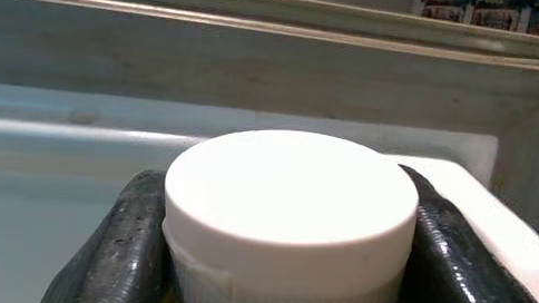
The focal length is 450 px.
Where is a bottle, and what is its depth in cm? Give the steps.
Location: (287, 224)
Endpoints: (176, 280), (400, 280)
Size in pixels = 400 - 176 = 224 px
Real size ≈ 3.2 cm
Depth = focal length × real size / size in pixels = 450 × 3.2 / 224 = 6.4 cm
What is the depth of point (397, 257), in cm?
6.2
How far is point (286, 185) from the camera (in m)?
0.068
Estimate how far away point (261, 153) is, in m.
0.078
